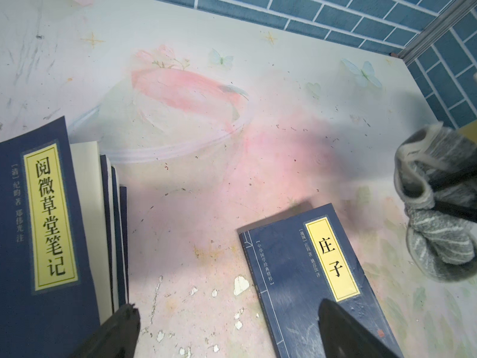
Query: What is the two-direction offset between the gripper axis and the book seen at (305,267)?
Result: Right by 9.1 cm, down by 9.6 cm
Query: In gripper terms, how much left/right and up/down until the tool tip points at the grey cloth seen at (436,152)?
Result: Right by 18.8 cm, up by 3.6 cm
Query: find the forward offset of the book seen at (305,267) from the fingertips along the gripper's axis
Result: Around 11.2 cm
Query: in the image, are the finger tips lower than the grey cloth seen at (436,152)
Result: Yes
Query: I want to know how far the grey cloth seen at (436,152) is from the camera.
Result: Around 18.1 cm
